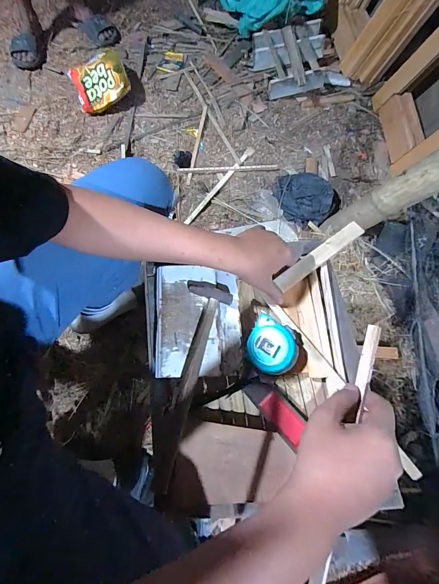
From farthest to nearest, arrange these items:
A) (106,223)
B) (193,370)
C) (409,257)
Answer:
1. (409,257)
2. (193,370)
3. (106,223)

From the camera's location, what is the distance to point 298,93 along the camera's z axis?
113.4 cm

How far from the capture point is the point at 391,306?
89.4cm

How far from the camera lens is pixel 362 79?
1.227m

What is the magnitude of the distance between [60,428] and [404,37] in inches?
67.18

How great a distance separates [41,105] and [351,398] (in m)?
1.326

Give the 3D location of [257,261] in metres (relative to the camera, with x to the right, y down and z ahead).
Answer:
(0.052, -0.047, 0.438)

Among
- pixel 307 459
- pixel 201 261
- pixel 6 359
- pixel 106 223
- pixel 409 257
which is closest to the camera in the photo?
pixel 307 459

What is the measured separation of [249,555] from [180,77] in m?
1.414

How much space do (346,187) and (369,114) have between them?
0.381m

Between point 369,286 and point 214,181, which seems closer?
point 369,286

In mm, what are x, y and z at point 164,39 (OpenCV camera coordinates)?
(-249, -1147, 1214)

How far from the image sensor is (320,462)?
0.310 m

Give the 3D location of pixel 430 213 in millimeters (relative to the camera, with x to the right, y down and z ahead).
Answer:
(539, -212, 819)

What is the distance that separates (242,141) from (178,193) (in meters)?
0.320

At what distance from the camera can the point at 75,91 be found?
3.292 ft

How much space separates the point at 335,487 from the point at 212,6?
74.79 inches

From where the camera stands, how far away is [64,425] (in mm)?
799

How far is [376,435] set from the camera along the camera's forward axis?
1.033 ft

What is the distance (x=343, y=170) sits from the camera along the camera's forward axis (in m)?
1.108

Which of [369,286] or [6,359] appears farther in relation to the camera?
[369,286]

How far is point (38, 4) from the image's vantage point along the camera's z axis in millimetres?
1196
